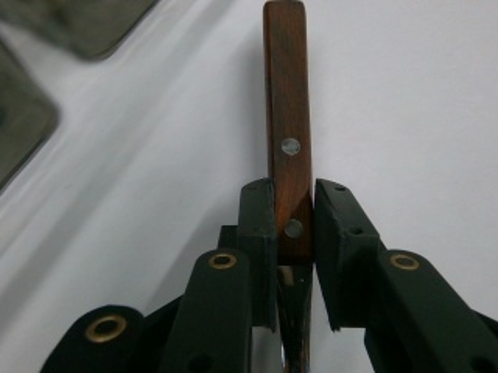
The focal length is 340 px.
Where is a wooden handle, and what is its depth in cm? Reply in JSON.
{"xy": [284, 19], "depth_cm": 10.4}
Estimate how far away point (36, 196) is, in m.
0.117
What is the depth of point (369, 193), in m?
0.126
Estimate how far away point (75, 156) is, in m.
0.124
